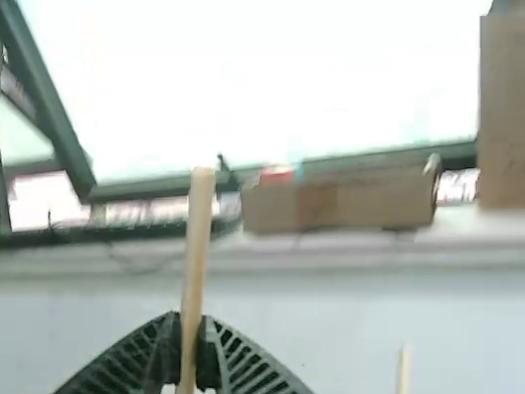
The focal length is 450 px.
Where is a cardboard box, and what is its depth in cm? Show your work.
Position in the image: (391, 194)
Opposite edges: (242, 202), (435, 190)
Apparent size = sqrt((435 - 242)^2 + (202 - 190)^2) = 193 px
True size ≈ 17.9 cm
Depth = focal length * true size / apparent size = 450 * 17.9 / 193 = 41.7 cm
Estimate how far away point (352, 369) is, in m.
0.481
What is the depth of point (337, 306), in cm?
47.4
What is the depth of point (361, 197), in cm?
41.2
